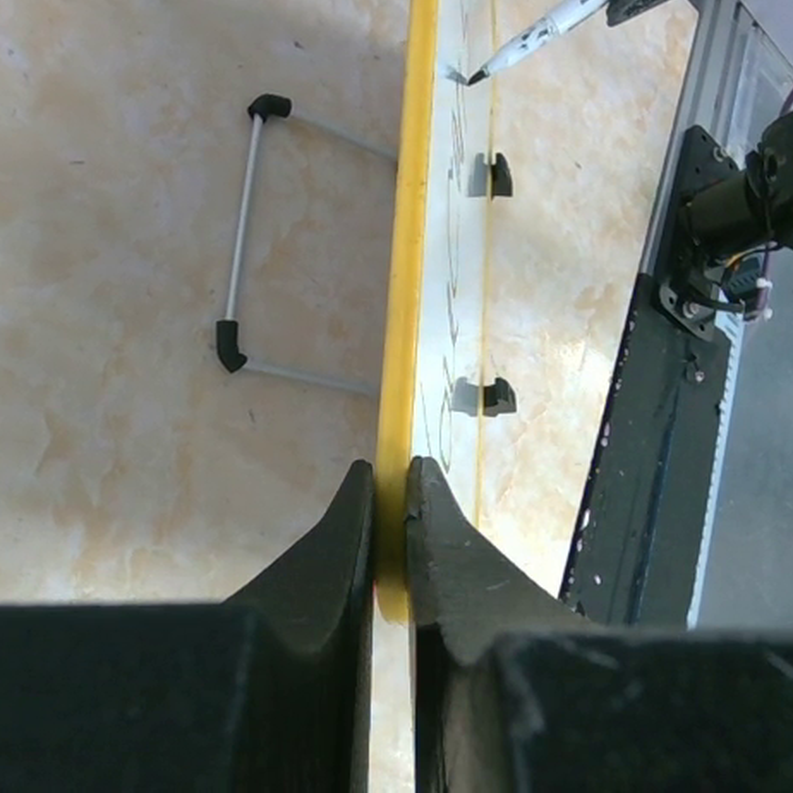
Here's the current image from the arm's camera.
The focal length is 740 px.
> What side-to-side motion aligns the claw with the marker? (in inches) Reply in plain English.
For the fingers to line up with the marker, the hand should shift 2.1 in to the right.
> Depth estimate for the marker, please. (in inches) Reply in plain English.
Measured from the camera, the marker is 10.5 in away.
